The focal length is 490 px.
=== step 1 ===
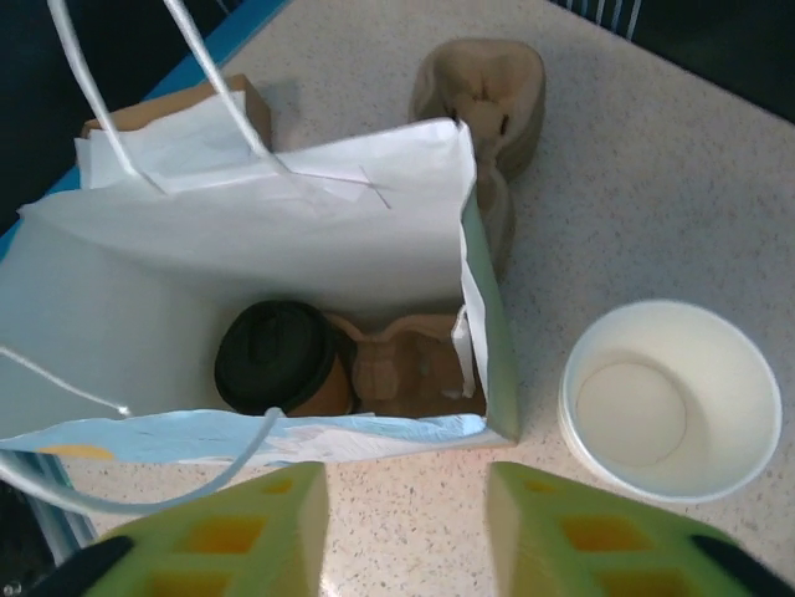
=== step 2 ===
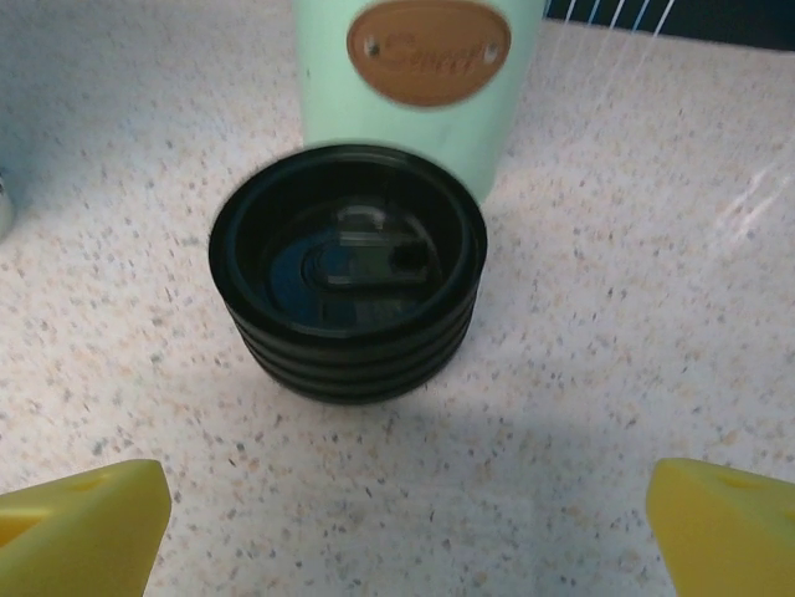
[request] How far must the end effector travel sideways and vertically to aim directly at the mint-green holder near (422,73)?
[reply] right by 0.007 m, up by 0.069 m
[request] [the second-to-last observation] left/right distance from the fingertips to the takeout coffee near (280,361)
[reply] left by 0.082 m
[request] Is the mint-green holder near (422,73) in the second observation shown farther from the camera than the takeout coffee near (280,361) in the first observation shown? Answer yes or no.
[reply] no
